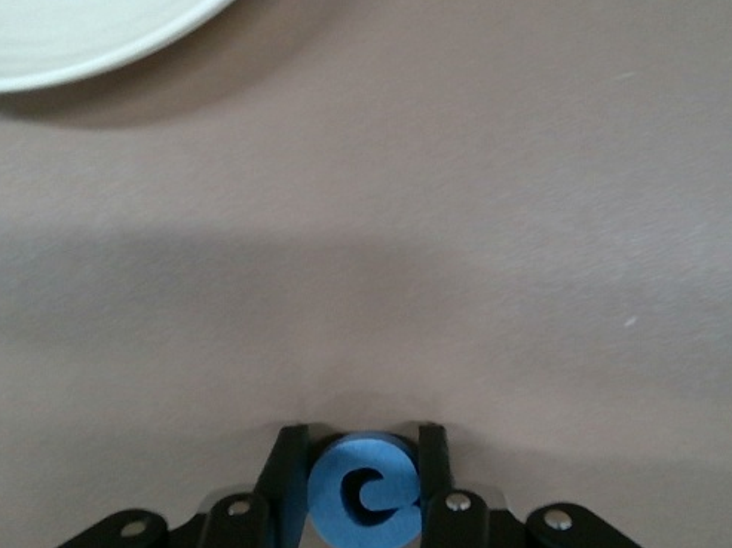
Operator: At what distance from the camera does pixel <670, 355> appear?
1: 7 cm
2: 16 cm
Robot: 2
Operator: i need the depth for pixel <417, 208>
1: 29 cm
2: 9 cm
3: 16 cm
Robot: 3
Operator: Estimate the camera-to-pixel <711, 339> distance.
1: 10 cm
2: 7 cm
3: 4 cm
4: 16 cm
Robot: 4
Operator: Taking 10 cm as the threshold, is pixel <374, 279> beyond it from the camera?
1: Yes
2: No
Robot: 1
